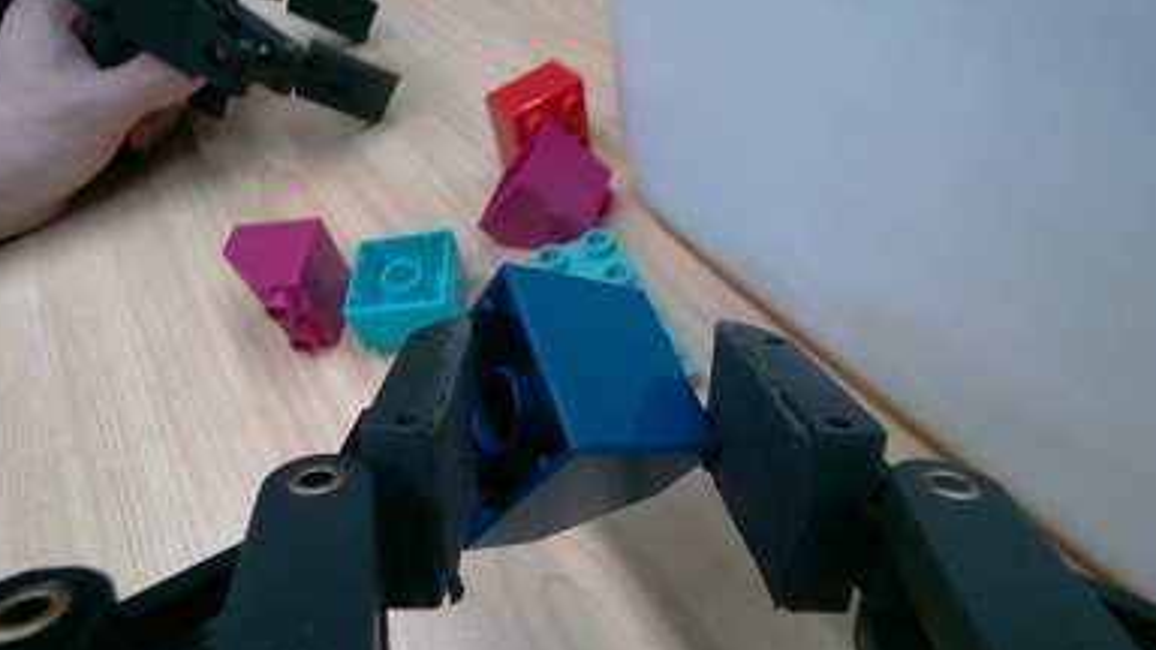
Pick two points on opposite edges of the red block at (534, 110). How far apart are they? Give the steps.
True span: about 3.4 cm
Edge pixels: (492, 120), (586, 99)
Span in pixels = sqrt((586 - 492)^2 + (120 - 99)^2) = 96 px
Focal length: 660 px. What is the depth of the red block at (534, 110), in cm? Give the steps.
Distance = focal length * true span / span in pixels = 660 * 3.4 / 96 = 23.4 cm
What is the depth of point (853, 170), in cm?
12.9
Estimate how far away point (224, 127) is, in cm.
31.7
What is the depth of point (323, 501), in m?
0.066
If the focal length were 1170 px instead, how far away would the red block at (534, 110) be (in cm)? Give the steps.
Distance = focal length * true span / span in pixels = 1170 * 3.4 / 96 = 41.4 cm
